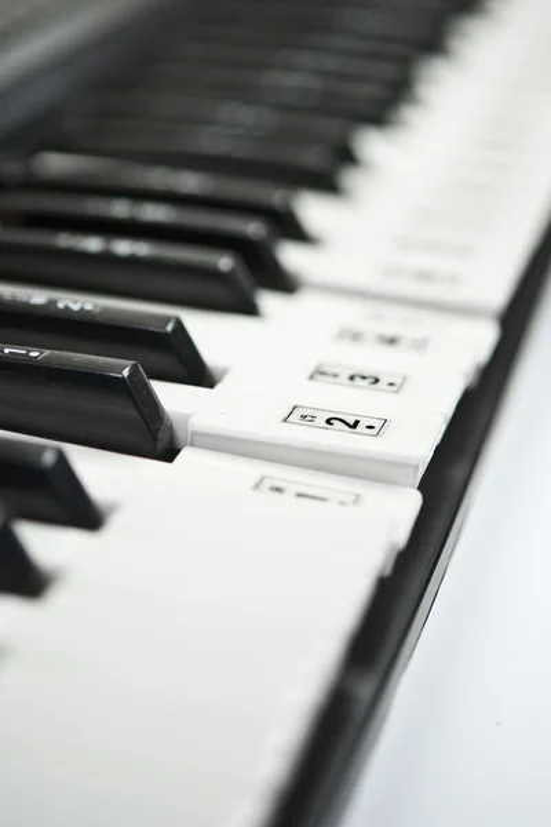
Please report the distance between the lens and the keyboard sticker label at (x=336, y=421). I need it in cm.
29.7 cm.
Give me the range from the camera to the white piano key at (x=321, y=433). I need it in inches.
11.4 in.
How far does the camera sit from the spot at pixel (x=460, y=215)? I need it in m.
0.425 m.
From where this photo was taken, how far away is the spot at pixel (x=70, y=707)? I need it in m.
0.235 m.
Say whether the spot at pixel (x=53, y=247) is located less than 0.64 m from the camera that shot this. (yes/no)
Yes.
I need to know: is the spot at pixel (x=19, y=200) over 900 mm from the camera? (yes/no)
No.
